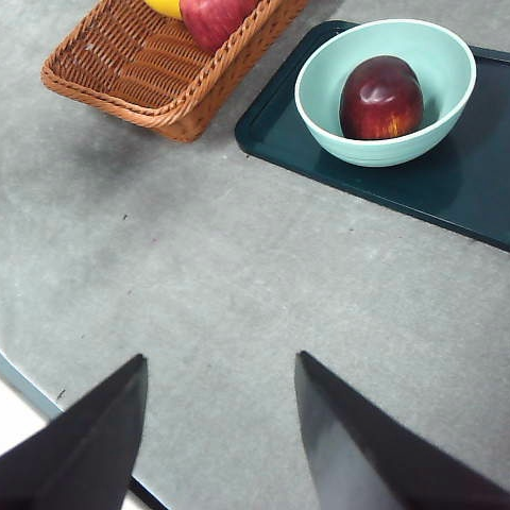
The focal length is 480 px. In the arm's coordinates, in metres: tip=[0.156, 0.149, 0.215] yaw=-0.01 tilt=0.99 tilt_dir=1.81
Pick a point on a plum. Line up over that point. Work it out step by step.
Plum: pixel (380, 98)
Where the gripper would land: (338, 480)
Offset right in the picture ≈ 0.068 m
Offset up in the picture ≈ 0.227 m
Picture right, in the arm's axes = (cos(yaw), sin(yaw)) = (cos(-0.01), sin(-0.01)) = (1.000, -0.010)
Picture up, in the arm's axes = (-sin(yaw), cos(yaw)) = (0.010, 1.000)
Move = offset right × picture right + offset up × picture up = 0.068 × (1.000, -0.010) + 0.227 × (0.010, 1.000) = (0.070, 0.226) m
New position = tip + move = (0.156, 0.149) + (0.070, 0.226) = (0.226, 0.375) m
Length of the move = √(0.070² + 0.226²) = 0.237 m
Already lined up (within 0.02 m)? 0.237 ≥ 0.02, so no
